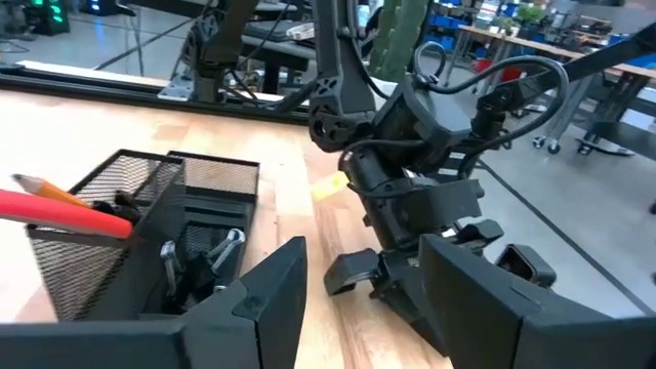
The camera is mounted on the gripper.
For the organizer at pixel column 100, row 270 versus the orange pencil at pixel column 37, row 186 in the camera frame, the vertical direction is down.
To be in the horizontal centre of the wrist-camera image, the orange pencil at pixel column 37, row 186 would need to be nudged to the right.
To line up with the gripper, the organizer at pixel column 100, row 270 must be moved to the right in this image.
